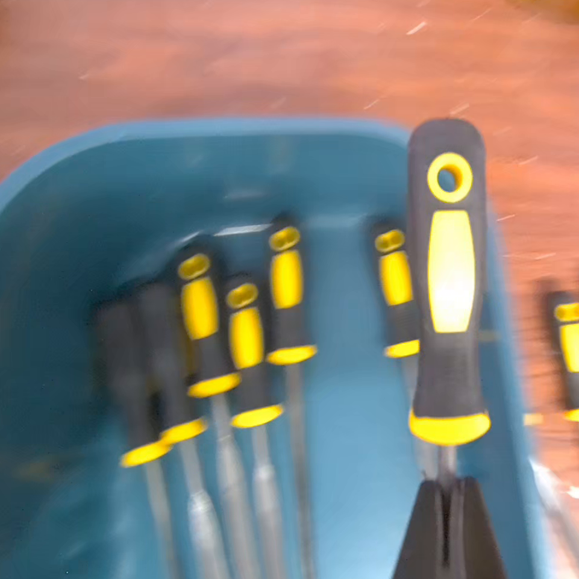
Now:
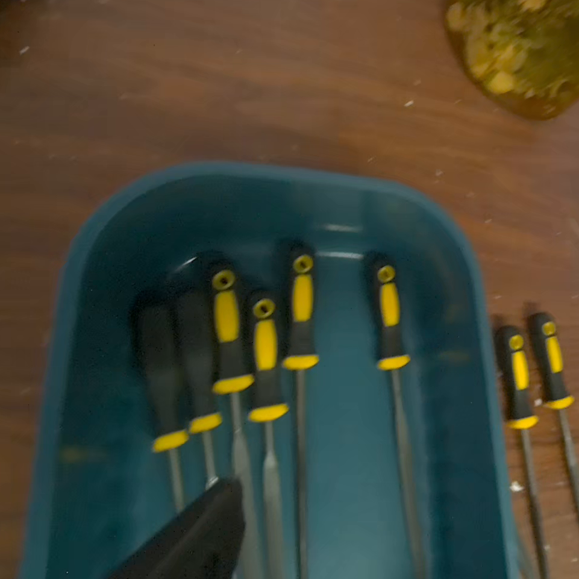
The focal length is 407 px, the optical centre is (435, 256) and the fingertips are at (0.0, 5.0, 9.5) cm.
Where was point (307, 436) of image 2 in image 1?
[307, 440]
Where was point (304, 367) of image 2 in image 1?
[296, 360]
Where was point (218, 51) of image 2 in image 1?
[185, 6]
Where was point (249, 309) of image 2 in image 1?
[225, 298]
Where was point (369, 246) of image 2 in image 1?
[371, 209]
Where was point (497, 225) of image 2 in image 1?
[541, 165]
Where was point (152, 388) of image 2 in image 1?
[119, 395]
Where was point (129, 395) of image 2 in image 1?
[98, 405]
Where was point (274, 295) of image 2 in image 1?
[256, 279]
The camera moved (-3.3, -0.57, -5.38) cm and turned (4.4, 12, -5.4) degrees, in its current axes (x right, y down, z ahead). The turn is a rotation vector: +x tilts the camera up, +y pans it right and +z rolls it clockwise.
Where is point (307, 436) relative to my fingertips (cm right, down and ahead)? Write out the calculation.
Same point in image 1: (307, 440)
Lens distortion: small
With the camera's turn undone = (307, 440) rotated by (-4.4, -12, 5.4) degrees = (176, 481)
Shift in x = 176 - 307 = -131 px
Pixels from centre = 176 - 435 = -259 px
Depth = (focal length × move right - pixels from centre × move ahead) / shift = (407 × (-3.3) - (-259) × (-5.38)) / (-131) = (-1343.1 - 1393.42) / (-131) = -2736.52 / (-131) = 20.9 cm
Right of the camera ≈ -6.5 cm
Down from the camera ≈ 8.6 cm
Offset = (right, down, depth) - fingertips = (-6.5, 8.6, 20.9) - (0.0, 5.0, 9.5) = (-6.5, 3.6, 11.4) cm
Would closing now pinch that exact spot? no
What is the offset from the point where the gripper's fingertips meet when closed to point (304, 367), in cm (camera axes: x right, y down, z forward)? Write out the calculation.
Same point in image 1: (296, 360)
Lens distortion: small
With the camera's turn undone = (296, 360) rotated by (-4.4, -12, 5.4) degrees = (175, 387)
Shift in x = 175 - 304 = -129 px
Pixels from centre = 175 - 435 = -260 px
Depth = (focal length × move right - pixels from centre × move ahead) / shift = (407 × (-3.3) - (-260) × (-5.38)) / (-129) = (-1343.1 - 1398.8) / (-129) = -2741.9 / (-129) = 21.3 cm
Right of the camera ≈ -6.8 cm
Down from the camera ≈ 5.4 cm
Offset = (right, down, depth) - fingertips = (-6.8, 5.4, 21.3) - (0.0, 5.0, 9.5) = (-6.8, 0.4, 11.8) cm
Would closing now pinch that exact spot? no
